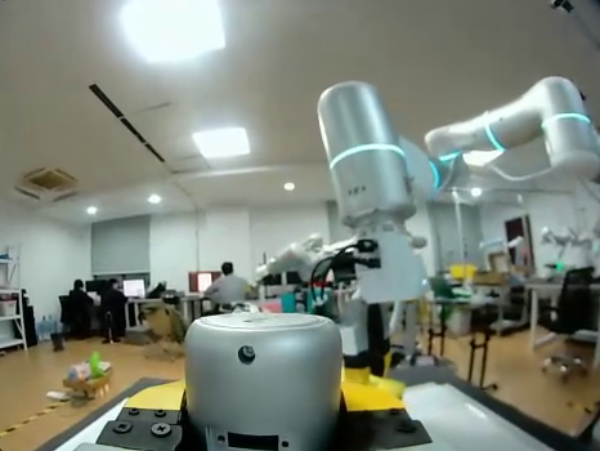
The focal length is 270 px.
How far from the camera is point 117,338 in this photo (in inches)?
145.36

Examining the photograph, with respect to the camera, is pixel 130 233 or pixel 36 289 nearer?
pixel 36 289

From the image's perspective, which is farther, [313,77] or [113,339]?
[113,339]

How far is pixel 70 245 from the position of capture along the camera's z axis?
4008 millimetres

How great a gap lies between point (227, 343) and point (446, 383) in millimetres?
511

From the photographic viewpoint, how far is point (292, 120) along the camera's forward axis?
2850 millimetres

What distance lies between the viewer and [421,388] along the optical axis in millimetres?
391

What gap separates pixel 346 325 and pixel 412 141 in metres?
3.550

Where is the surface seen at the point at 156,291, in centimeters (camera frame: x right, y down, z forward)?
(-246.6, 109.3, 413.4)

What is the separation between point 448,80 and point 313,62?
1.271 metres

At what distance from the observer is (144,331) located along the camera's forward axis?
11.548ft

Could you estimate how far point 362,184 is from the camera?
29.8 centimetres

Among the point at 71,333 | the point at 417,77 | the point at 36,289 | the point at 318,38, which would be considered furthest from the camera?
the point at 71,333

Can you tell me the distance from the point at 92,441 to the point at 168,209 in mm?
5084

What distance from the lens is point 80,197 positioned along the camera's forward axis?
3.449m

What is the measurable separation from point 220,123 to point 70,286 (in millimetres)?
4365

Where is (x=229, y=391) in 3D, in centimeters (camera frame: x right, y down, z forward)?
(-1.8, 4.3, 6.0)

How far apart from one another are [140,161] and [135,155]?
216mm

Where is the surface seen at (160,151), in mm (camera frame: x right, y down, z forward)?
(-1690, -982, 2999)

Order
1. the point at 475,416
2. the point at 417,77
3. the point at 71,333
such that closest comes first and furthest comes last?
the point at 475,416
the point at 417,77
the point at 71,333

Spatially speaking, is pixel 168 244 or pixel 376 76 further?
pixel 168 244

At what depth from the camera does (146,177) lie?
3.565m

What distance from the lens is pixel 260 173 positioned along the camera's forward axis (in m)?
3.975
